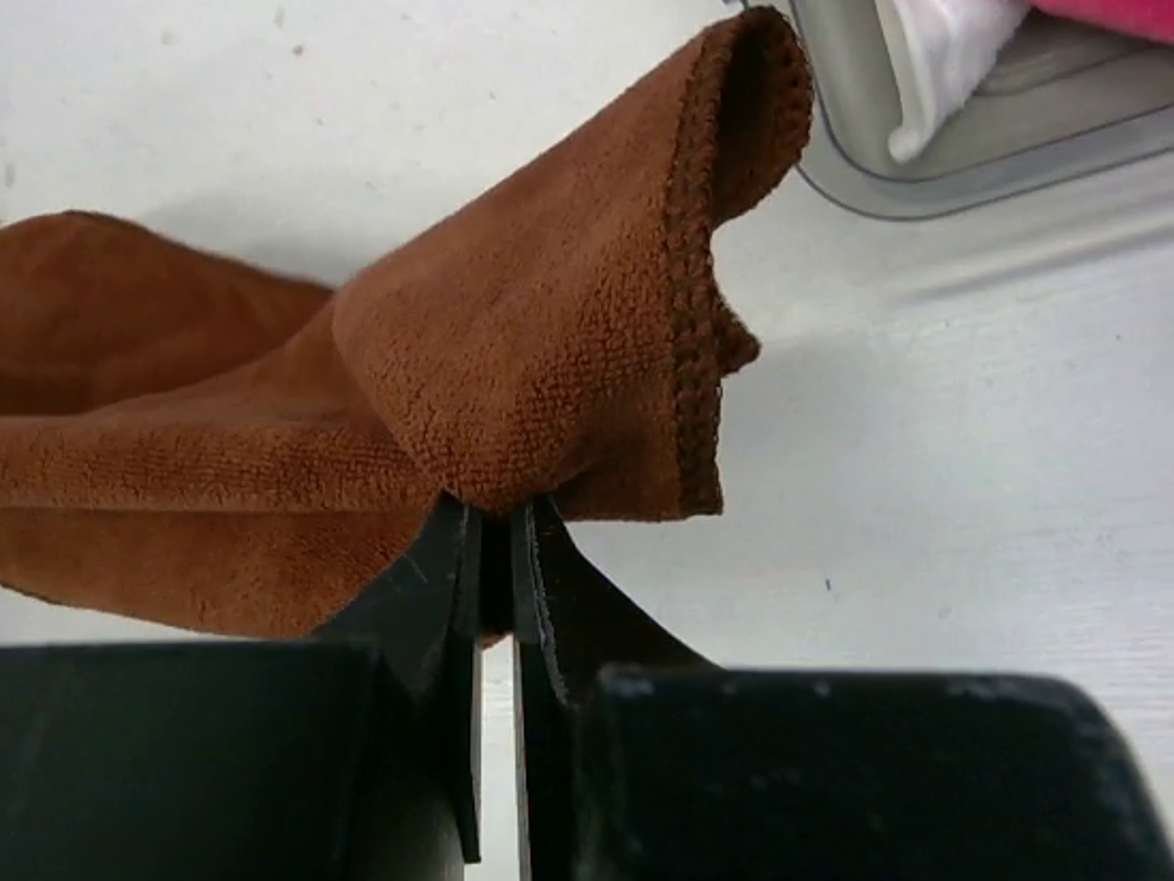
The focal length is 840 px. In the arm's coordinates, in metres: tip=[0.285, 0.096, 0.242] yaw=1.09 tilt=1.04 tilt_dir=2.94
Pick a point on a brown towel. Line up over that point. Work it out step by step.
Brown towel: pixel (58, 353)
Where the gripper would land: (744, 492)
Offset right in the image ≈ -0.277 m
Offset up in the image ≈ 0.063 m
Image right, in the arm's axes = (cos(yaw), sin(yaw)) = (cos(1.09), sin(1.09)) = (0.462, 0.887)
Image up, in the arm's axes = (-sin(yaw), cos(yaw)) = (-0.887, 0.462)
Move = offset right × image right + offset up × image up = -0.277 × (0.462, 0.887) + 0.063 × (-0.887, 0.462) = (-0.184, -0.217) m
Target = tip + move = (0.285, 0.096) + (-0.184, -0.217) = (0.101, -0.121) m
Length of the move = √((-0.184)² + (-0.217)²) = 0.285 m
Lined up before moving (within 0.02 m)? 0.285 ≥ 0.02, so no
